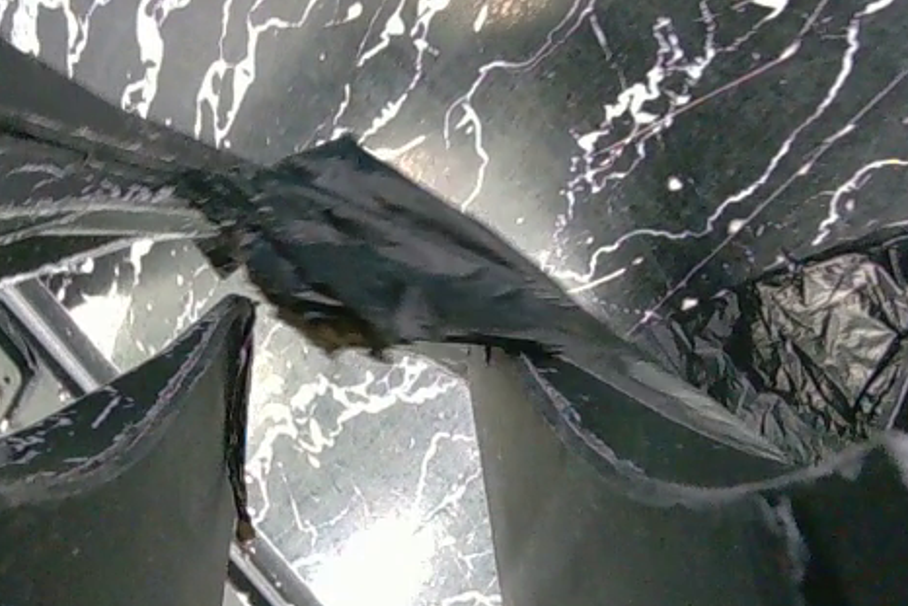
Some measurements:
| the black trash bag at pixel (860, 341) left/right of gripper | right |
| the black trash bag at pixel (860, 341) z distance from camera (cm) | 27.3 |
